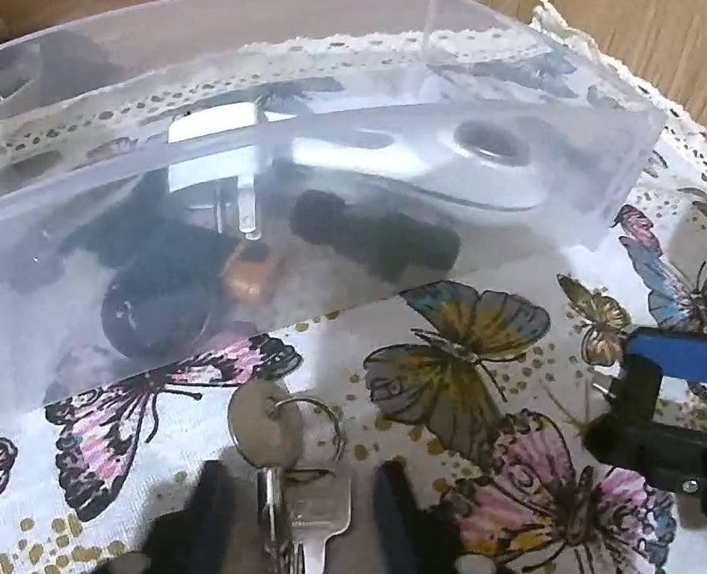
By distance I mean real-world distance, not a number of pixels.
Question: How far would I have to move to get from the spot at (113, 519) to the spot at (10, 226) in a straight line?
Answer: 0.077 meters

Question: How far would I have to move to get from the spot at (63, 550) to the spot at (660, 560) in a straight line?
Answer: 0.175 meters

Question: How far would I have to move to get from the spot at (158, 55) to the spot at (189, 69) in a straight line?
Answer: 0.031 meters

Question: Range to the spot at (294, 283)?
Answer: 0.136 meters

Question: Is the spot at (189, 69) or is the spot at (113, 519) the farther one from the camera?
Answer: The spot at (189, 69)

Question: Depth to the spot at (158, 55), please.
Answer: 0.218 meters

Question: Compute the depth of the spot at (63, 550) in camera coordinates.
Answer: 0.091 meters

